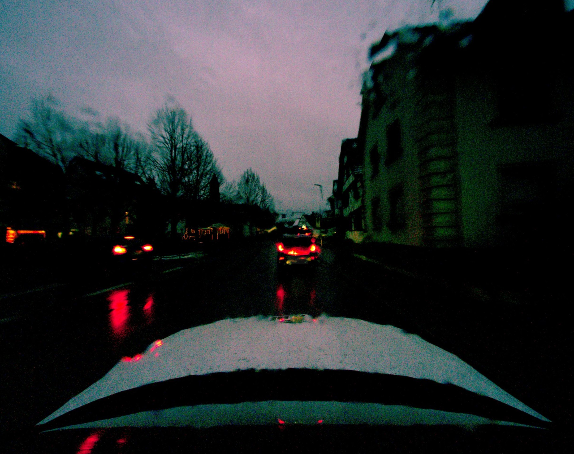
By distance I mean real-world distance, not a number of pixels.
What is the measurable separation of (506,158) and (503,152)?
0.18m

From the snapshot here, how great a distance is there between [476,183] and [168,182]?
18570 mm

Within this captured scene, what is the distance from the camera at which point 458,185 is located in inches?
253

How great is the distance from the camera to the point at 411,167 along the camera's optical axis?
7684 millimetres

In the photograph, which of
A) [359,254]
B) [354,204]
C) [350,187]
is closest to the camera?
[359,254]

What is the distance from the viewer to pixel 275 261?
28.1ft

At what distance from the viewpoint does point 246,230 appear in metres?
67.0

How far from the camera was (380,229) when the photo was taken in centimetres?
1095

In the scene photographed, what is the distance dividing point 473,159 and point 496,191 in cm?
105

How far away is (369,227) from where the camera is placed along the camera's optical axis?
42.3 feet

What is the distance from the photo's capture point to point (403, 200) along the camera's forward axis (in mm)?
8303

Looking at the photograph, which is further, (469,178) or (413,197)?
(413,197)

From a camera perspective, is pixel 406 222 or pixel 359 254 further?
pixel 359 254

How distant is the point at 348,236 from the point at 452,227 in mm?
14116

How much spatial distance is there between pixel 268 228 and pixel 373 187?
5152 centimetres

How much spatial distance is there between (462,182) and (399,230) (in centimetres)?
285

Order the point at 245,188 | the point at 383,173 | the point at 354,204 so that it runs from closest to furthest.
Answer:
the point at 383,173 → the point at 354,204 → the point at 245,188

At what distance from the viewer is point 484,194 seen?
641 cm

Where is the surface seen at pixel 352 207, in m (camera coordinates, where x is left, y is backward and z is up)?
(-5.25, -18.55, 1.55)

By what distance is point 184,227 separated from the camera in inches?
1956

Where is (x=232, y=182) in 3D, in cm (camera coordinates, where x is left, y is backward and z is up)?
(608, -2538, 482)

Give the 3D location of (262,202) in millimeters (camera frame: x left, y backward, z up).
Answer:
(4040, -36940, 3893)

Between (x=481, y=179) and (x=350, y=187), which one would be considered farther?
(x=350, y=187)
